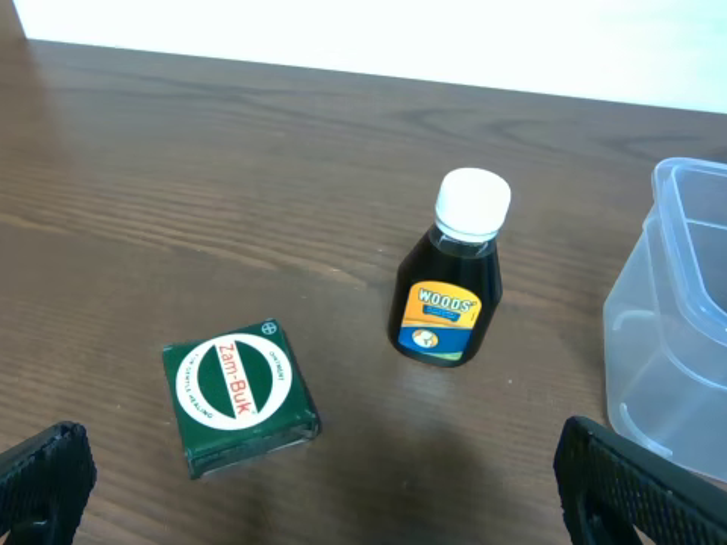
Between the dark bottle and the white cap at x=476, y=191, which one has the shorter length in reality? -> the white cap
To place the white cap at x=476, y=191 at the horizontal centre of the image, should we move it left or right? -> left
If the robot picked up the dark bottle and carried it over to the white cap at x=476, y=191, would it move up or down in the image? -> up
